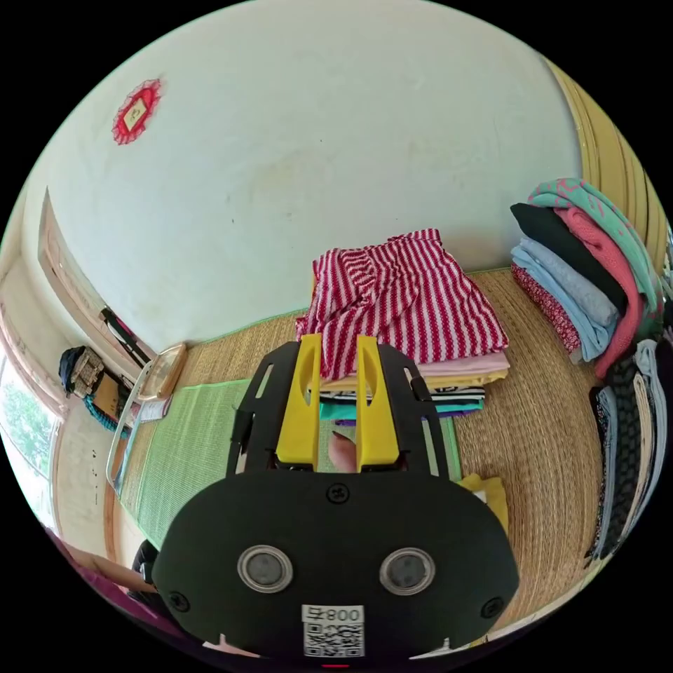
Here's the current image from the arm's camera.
Query: depth of the spot at <284, 198>
In mm, please. Digits only.
Result: 426
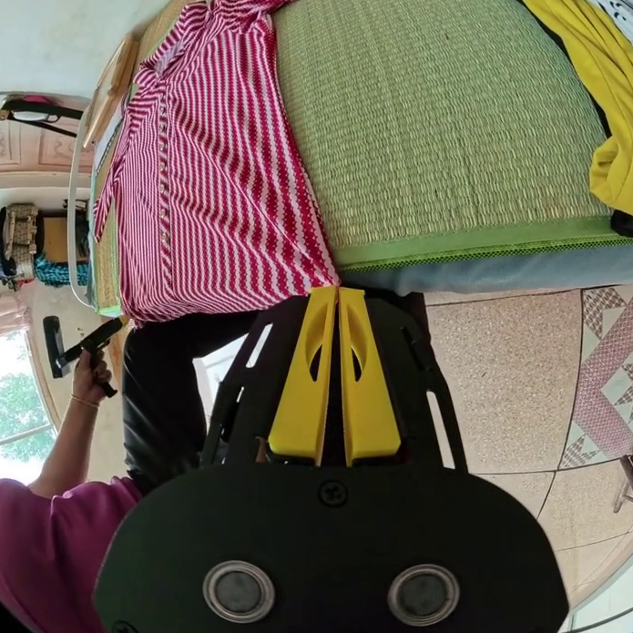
Query: depth of the spot at <455, 107>
In mm, please. Digits only.
Result: 138
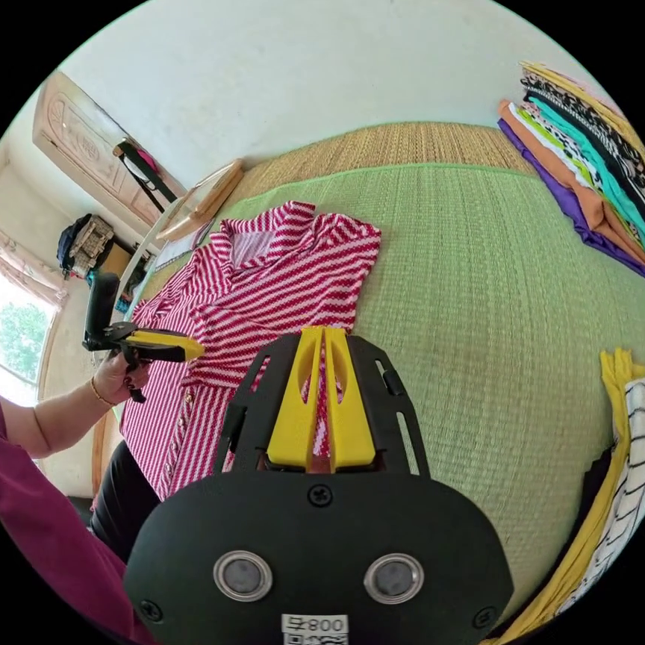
Query: depth of the spot at <352, 328>
In mm, please. Digits only.
Result: 265
